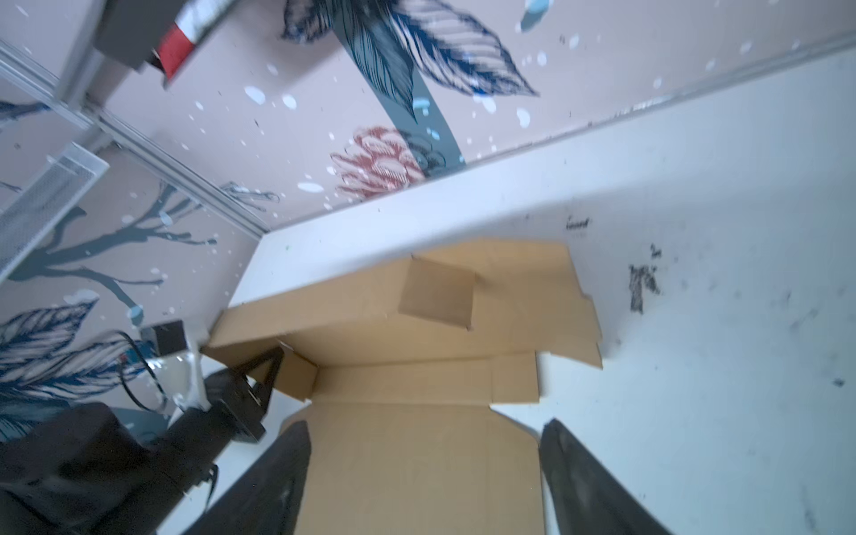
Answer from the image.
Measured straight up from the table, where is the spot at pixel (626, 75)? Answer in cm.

Roughly 3 cm

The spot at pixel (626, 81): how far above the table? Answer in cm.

Roughly 2 cm

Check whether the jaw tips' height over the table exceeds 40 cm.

Nope

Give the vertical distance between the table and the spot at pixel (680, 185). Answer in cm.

Roughly 0 cm

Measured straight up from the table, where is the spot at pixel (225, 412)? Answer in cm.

Roughly 13 cm

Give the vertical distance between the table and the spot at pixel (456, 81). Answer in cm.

Roughly 11 cm

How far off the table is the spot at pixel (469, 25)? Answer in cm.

Roughly 16 cm

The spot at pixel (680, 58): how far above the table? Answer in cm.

Roughly 2 cm

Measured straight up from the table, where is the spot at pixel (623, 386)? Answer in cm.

Roughly 0 cm

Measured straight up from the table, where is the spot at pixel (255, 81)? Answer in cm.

Roughly 25 cm

